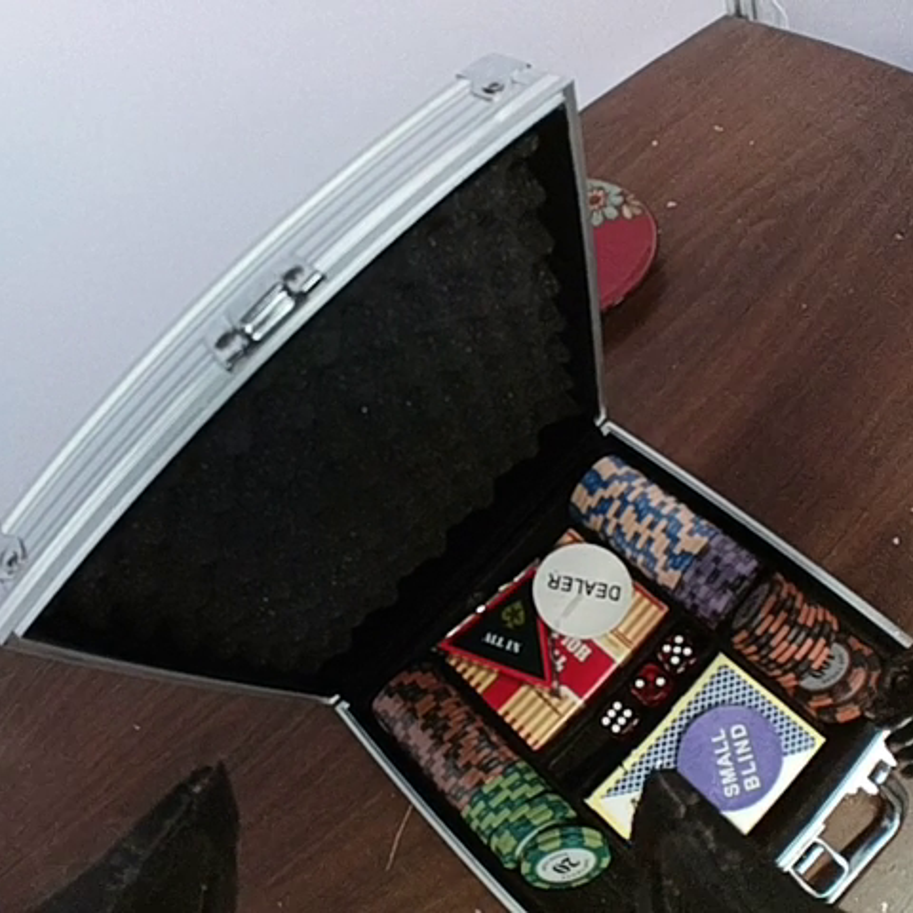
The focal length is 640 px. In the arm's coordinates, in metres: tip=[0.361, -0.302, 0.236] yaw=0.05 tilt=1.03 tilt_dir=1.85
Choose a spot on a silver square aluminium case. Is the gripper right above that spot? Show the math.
Silver square aluminium case: pixel (316, 252)
Where the gripper would land: (595, 821)
Error right in the picture: about -0.019 m
Error up in the picture: about 0.113 m
Picture right, in the arm's axes = (cos(yaw), sin(yaw)) = (cos(0.05), sin(0.05)) = (0.999, 0.050)
Picture up, in the arm's axes = (-sin(yaw), cos(yaw)) = (-0.050, 0.999)
Move = error right * picture right + error up * picture up = -0.019 * (0.999, 0.050) + 0.113 * (-0.050, 0.999) = (-0.025, 0.112) m
New position = tip + move = (0.361, -0.302) + (-0.025, 0.112) = (0.336, -0.190) m
Length of the move = sqrt((-0.025)^2 + 0.112^2) = 0.115 m
Lined up (within 0.02 m)? 0.115 >= 0.02, so no
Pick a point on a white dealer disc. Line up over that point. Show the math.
White dealer disc: pixel (582, 581)
Where the gripper would land: (595, 821)
Error right in the picture: about 0.004 m
Error up in the picture: about 0.110 m
Picture right, in the arm's axes = (cos(yaw), sin(yaw)) = (cos(0.05), sin(0.05)) = (0.999, 0.050)
Picture up, in the arm's axes = (-sin(yaw), cos(yaw)) = (-0.050, 0.999)
Move = error right * picture right + error up * picture up = 0.004 * (0.999, 0.050) + 0.110 * (-0.050, 0.999) = (-0.002, 0.110) m
New position = tip + move = (0.361, -0.302) + (-0.002, 0.110) = (0.359, -0.192) m
Length of the move = sqrt((-0.002)^2 + 0.110^2) = 0.110 m
Lined up to begin with (within 0.02 m)? 0.110 >= 0.02, so no
